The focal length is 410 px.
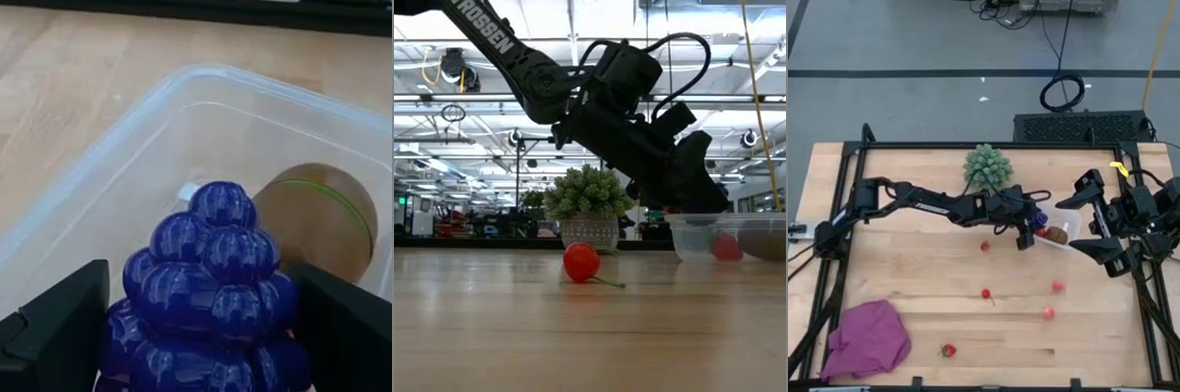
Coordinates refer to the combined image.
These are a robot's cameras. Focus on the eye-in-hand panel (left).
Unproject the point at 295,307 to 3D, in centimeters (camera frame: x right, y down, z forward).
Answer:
(2.2, 2.5, 9.1)

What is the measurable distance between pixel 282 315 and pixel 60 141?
18.8 centimetres

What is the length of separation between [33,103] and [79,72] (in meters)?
0.043

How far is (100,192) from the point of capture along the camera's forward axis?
0.532 ft

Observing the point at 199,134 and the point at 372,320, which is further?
the point at 199,134

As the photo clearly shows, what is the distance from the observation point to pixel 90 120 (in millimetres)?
250

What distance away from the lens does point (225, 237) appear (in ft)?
0.290

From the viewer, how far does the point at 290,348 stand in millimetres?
87

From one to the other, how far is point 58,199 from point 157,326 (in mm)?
80

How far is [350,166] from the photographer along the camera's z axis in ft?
0.617

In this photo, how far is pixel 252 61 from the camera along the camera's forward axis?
301mm

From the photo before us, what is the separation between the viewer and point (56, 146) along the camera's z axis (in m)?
0.233

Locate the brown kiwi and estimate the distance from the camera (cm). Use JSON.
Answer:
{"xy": [319, 216], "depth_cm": 15.1}

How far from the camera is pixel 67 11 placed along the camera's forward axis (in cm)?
34.2

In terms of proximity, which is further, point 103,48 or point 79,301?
point 103,48

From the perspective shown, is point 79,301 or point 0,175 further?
point 0,175

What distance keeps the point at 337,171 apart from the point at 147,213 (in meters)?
0.085

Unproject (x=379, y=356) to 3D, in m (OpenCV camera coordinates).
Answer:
(0.030, 0.027, 0.068)
